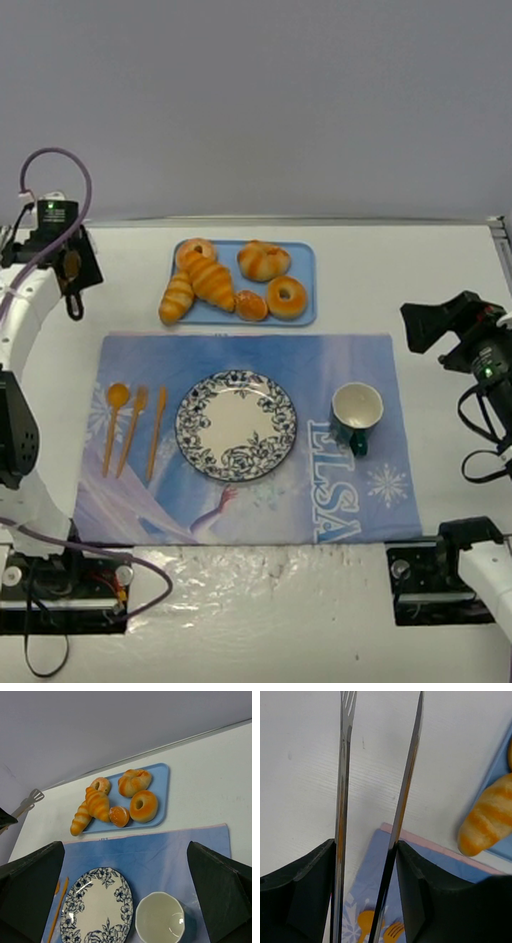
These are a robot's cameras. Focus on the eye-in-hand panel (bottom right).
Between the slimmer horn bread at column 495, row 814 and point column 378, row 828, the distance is 15.7 centimeters.
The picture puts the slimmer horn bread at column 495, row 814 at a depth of 26.9 centimeters.
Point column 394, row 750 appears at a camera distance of 29.8 centimeters.
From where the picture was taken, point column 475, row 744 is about 30.6 centimeters away.
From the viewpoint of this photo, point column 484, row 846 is 27.6 centimeters away.
